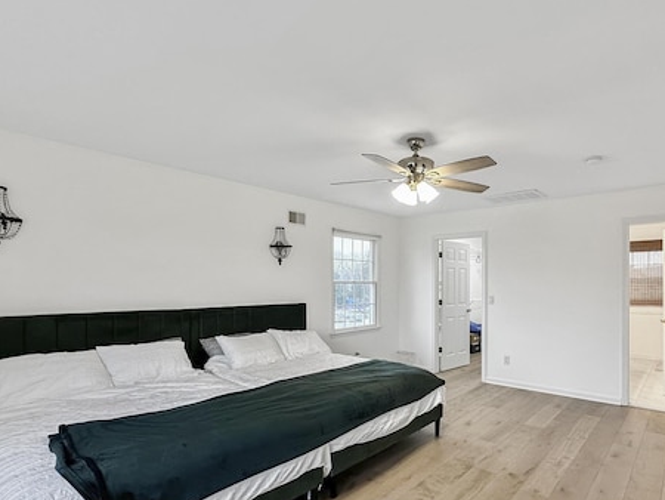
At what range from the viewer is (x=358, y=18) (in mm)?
1717

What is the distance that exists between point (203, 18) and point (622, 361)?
4872 millimetres

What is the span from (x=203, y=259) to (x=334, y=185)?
155 centimetres

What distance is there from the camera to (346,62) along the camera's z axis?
6.68ft

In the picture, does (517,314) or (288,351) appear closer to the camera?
(288,351)

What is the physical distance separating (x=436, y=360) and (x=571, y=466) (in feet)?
10.2

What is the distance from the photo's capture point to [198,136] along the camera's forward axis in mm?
3220

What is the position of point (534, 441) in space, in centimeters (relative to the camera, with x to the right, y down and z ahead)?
(179, 170, 316)

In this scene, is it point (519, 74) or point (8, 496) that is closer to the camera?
point (8, 496)

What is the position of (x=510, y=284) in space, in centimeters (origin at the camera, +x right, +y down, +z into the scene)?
(241, 47, 500)

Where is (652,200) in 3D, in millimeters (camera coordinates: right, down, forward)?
(3482, -539, 3901)

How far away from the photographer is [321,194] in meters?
4.90

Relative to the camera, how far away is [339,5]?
1.65 m

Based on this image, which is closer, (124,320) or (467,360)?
(124,320)

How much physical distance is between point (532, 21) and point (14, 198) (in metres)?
3.58

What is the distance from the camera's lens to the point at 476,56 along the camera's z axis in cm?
189

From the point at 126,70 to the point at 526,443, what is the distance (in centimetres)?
387

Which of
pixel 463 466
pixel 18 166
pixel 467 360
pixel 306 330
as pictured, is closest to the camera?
pixel 463 466

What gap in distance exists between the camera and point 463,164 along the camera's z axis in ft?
8.43

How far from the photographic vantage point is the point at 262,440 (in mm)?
2157

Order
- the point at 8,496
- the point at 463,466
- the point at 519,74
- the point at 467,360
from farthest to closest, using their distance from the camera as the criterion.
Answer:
the point at 467,360, the point at 463,466, the point at 519,74, the point at 8,496

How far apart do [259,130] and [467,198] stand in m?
2.81

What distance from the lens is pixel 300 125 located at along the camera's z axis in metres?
2.84
